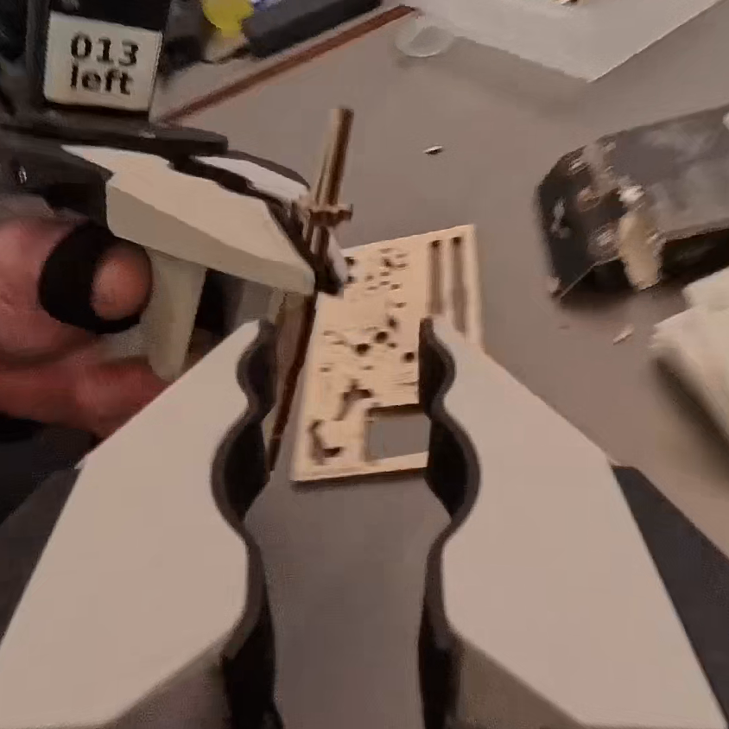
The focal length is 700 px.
Query: Depth comparison between the spot at (524, 403) and the spot at (320, 7): which is farther?
Result: Farther: the spot at (320, 7)
Query: Is it the spot at (389, 601) or the spot at (662, 146) that's closer to the camera?
Result: The spot at (389, 601) is closest.
Query: What's the z-distance of the spot at (529, 594) from the camera, in cm?
Result: It's roughly 7.5 cm from the lens.
Query: Please report the distance between the lens and the spot at (485, 394). [cm]
Result: Around 10.8 cm.
Query: Estimate the true distance between the spot at (320, 7) and the spot at (389, 601). [cm]
Result: approx 55.3 cm
Query: Say how far the spot at (529, 594) is from the spot at (485, 394). [cm]
Result: roughly 3.9 cm
Query: Any idea how far the spot at (524, 403) is from the spot at (662, 146), in cm?
Result: 31.4 cm or so.
